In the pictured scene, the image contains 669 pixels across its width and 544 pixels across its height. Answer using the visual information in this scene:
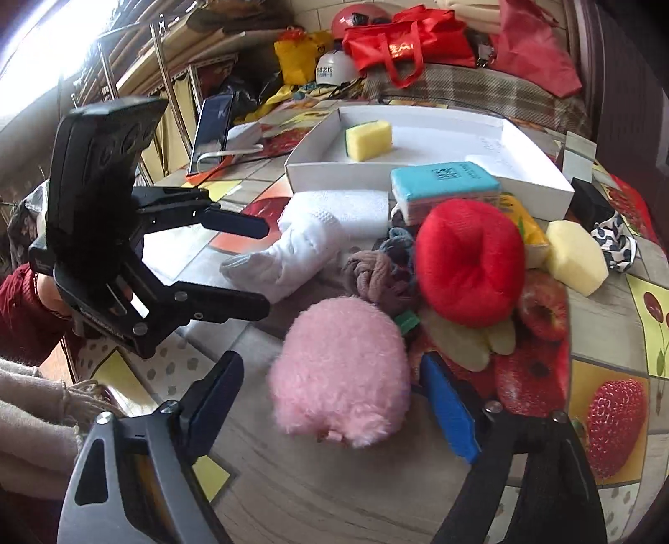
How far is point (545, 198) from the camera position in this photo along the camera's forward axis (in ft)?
0.548

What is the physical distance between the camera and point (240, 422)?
11.6 cm

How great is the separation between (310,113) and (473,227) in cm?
62.2

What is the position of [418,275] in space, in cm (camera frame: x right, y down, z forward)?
(4.2, -0.4, 12.0)

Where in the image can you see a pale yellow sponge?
[577,260]

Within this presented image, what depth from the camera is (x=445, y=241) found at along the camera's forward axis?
0.108 m

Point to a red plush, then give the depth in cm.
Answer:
[468,260], 10.6 cm

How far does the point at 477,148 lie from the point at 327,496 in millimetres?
411

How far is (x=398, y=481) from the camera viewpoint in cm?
8.9

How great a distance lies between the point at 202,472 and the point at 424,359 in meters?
0.128

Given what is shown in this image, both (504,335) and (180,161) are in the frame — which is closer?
(504,335)

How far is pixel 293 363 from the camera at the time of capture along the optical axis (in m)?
0.097

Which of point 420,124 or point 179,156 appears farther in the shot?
point 179,156

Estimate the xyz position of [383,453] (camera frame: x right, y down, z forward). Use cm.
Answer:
(2.4, 7.8, 9.9)

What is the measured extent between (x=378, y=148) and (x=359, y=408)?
285 mm

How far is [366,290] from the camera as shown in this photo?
127 millimetres

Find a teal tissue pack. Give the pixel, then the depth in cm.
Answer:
[443, 184], 14.3 cm

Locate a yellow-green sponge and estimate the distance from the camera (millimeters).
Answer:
[368,138], 260 millimeters

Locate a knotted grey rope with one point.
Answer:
(376, 276)

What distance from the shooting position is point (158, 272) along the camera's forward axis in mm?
209

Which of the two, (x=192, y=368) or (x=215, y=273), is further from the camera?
(x=215, y=273)

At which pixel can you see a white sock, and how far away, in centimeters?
[289,255], 15.2 centimeters

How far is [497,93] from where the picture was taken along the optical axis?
1.483ft
